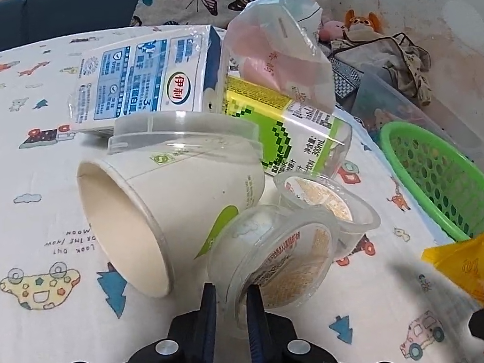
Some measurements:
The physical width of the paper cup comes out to 2.3 inches.
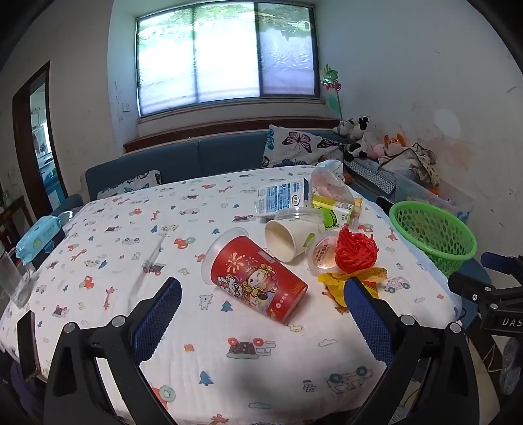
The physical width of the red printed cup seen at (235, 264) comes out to 2.6 inches.
